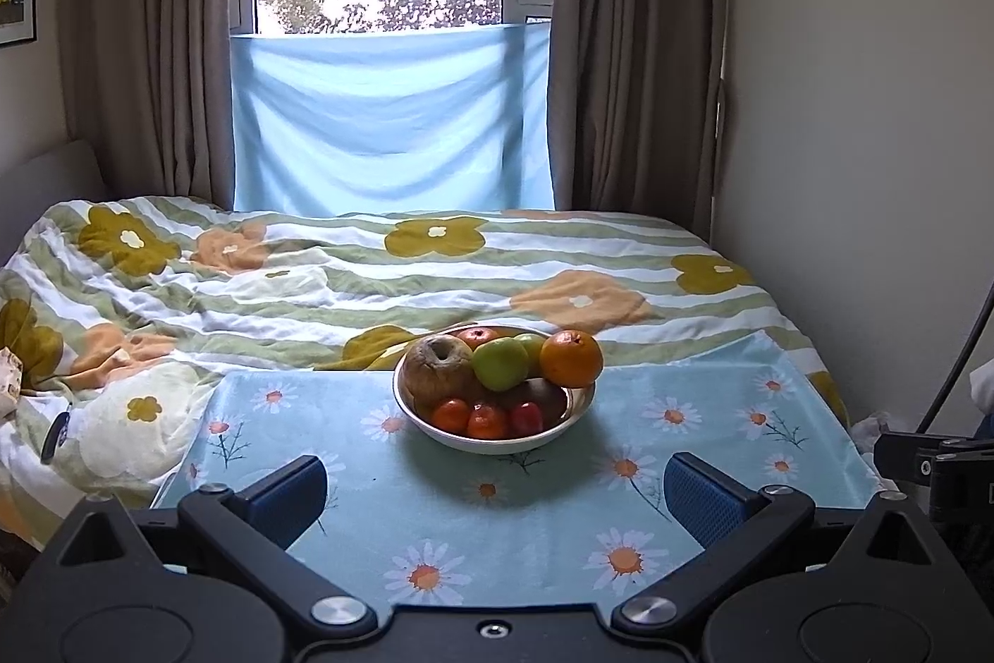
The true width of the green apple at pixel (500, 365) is 5.2 centimetres.
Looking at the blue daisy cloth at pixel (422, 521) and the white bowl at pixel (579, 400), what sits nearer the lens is the blue daisy cloth.
